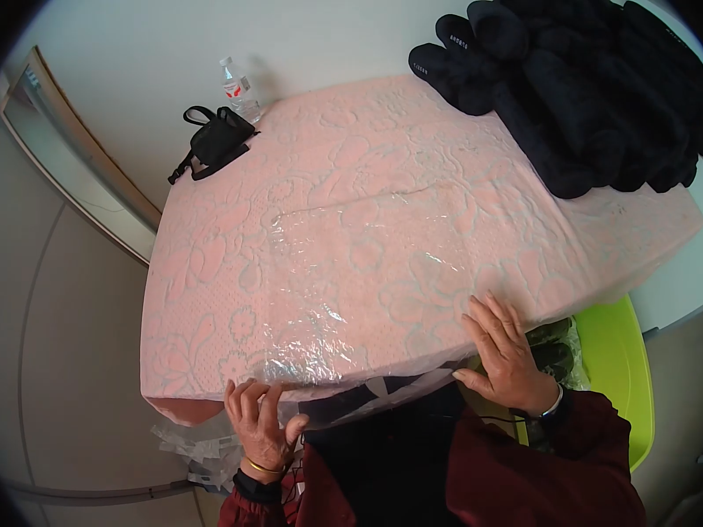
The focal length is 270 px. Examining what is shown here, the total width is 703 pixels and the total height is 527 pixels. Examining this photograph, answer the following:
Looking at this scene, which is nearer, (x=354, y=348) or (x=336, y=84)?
(x=354, y=348)

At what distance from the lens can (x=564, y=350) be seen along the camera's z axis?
701 millimetres

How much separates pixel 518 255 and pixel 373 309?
0.244 meters

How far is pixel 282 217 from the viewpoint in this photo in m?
0.462

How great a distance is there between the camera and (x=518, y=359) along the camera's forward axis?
0.856 feet

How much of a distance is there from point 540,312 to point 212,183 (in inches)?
27.81

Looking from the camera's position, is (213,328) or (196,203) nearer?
(213,328)

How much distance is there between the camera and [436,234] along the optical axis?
0.405 metres

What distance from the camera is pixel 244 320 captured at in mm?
390

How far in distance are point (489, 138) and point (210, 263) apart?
0.637 m

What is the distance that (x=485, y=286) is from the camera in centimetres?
35.6

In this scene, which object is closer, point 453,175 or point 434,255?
point 434,255

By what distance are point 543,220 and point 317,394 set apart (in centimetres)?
51.0

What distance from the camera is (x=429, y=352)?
0.330 m

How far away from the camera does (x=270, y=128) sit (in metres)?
0.635

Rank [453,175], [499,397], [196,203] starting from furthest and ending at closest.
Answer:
[196,203] > [453,175] > [499,397]

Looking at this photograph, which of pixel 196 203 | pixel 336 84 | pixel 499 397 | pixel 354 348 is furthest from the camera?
pixel 336 84

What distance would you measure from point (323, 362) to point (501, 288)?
274 millimetres

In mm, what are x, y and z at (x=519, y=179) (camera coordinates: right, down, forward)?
(324, -167, 432)

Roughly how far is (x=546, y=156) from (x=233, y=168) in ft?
2.184

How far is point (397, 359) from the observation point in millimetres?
331

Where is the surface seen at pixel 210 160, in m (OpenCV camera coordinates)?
(-0.366, -0.272, 0.599)

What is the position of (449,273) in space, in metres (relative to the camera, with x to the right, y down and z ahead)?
(0.142, 0.013, 0.373)
